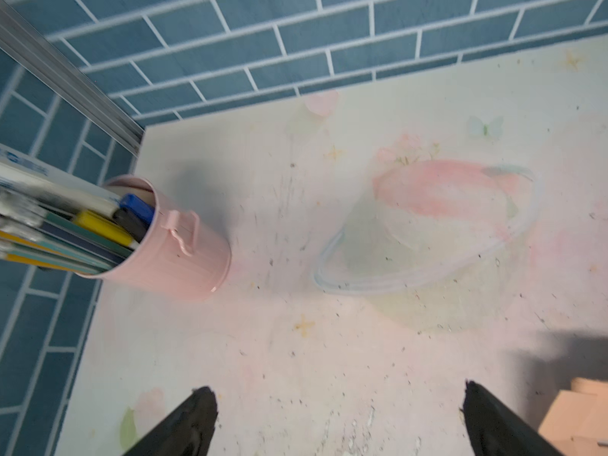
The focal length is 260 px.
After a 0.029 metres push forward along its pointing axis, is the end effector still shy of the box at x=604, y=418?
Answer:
Yes
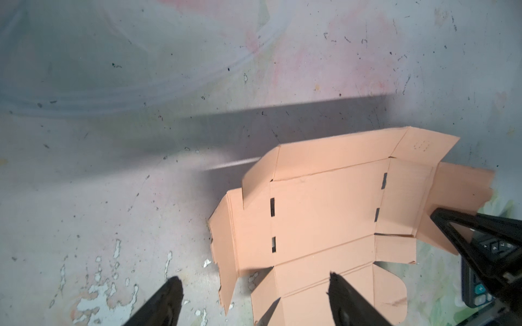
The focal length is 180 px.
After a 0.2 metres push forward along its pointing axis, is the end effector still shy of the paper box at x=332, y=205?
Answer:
No
